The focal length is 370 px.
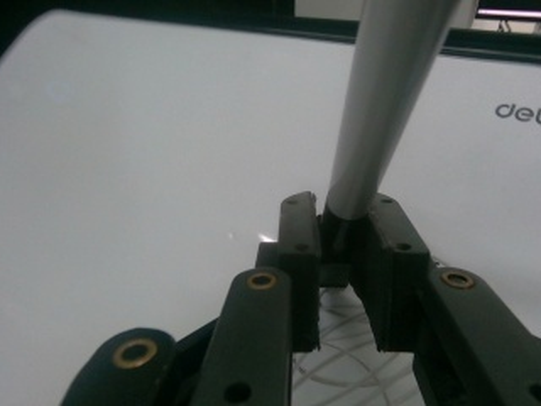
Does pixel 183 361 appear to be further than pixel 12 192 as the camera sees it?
No

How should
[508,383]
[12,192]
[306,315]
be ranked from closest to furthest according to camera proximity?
[508,383], [306,315], [12,192]

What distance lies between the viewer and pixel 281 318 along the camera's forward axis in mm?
62

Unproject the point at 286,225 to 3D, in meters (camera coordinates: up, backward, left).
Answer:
(-0.006, -0.091, -0.004)

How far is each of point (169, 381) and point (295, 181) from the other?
0.448 feet

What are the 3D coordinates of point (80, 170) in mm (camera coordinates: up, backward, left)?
(20, -237, 116)

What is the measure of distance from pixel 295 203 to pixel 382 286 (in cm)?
4.3

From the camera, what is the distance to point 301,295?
0.261ft

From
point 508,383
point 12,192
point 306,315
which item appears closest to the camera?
point 508,383

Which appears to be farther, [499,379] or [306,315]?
[306,315]

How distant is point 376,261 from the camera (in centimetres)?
8.3

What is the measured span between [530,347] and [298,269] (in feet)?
0.142

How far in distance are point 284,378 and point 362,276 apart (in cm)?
5.2

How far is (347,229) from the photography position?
0.094 meters

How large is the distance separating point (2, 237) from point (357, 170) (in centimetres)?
24.8

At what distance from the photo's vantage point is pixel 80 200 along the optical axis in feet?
0.753

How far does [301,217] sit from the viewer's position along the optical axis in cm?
9.6

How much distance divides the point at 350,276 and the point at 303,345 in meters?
0.034

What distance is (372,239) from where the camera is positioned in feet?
0.285

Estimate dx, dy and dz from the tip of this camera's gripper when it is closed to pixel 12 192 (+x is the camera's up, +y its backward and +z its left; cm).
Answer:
(1.3, -13.9, 18.3)

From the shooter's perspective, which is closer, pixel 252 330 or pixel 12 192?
pixel 252 330

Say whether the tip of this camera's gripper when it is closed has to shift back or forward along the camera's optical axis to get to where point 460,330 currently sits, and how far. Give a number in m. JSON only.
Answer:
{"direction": "back", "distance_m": 0.055}

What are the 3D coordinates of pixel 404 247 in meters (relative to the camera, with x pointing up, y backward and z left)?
(-0.010, -0.077, -0.029)

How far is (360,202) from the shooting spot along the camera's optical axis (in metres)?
0.084

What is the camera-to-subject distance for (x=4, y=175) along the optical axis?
258mm

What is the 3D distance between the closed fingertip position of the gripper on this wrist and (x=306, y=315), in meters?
0.038
